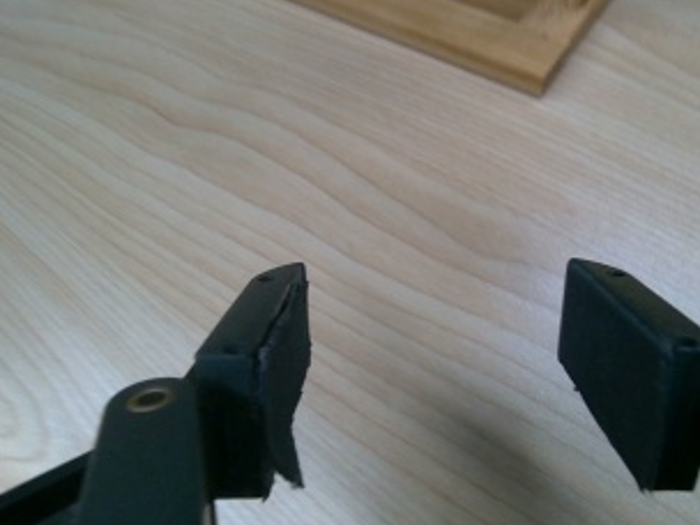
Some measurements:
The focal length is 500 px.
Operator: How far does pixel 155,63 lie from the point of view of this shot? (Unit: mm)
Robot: Roughly 224 mm.
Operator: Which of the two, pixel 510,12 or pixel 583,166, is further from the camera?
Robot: Pixel 510,12.
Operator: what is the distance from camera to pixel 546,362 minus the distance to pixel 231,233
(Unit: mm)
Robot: Roughly -41 mm.
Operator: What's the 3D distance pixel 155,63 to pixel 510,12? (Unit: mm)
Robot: Roughly 150 mm.
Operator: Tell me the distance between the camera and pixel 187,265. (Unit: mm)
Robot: Roughly 174 mm.
